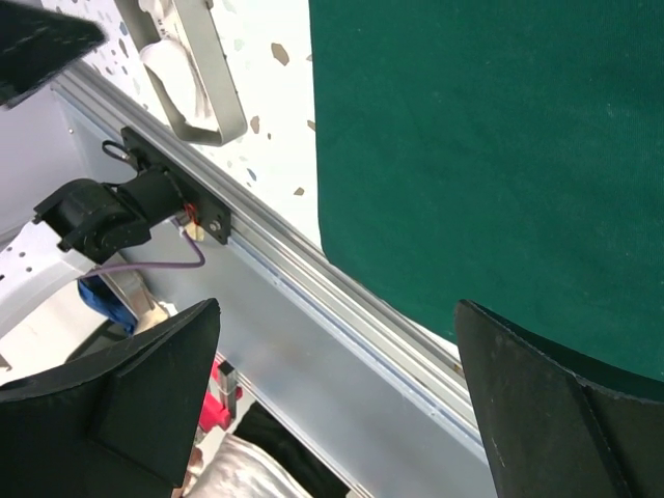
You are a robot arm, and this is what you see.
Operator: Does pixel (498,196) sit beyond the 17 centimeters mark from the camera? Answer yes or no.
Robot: Yes.
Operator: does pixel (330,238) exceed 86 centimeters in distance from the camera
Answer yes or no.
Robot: No.
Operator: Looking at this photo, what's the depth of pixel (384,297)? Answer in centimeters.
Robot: 39.1
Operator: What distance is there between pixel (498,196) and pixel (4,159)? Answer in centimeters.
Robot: 73.4
